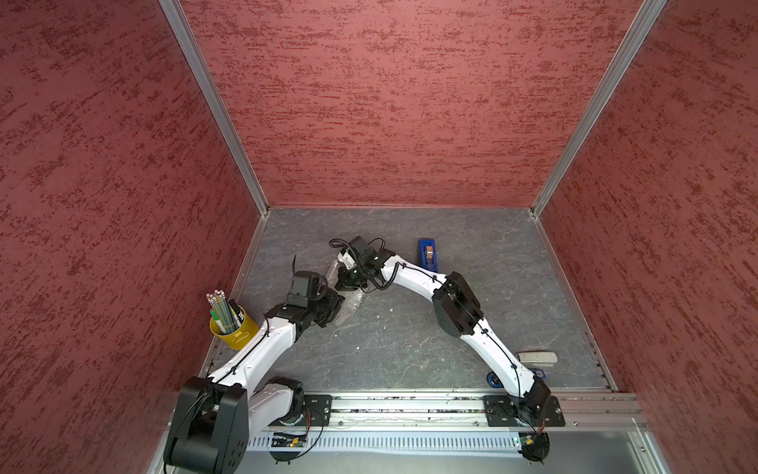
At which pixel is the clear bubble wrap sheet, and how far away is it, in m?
(351, 299), 0.936 m
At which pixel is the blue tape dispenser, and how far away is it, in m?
(428, 256), 1.004 m
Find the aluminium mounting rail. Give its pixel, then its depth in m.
(349, 411), 0.766 m
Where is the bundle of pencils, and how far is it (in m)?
(229, 317), 0.804 m
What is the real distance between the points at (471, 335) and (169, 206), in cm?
81.2
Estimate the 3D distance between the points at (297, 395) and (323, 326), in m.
0.17
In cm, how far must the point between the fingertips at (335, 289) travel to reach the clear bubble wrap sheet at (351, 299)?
7.2
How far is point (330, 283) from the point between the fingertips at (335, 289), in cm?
2.8
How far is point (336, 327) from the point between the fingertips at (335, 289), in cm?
13.2
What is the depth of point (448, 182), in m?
1.16
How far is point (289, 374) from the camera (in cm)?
81.4
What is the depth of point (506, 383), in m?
0.67
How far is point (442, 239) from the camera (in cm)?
113.1
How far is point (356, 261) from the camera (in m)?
0.82
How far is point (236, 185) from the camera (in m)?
1.06
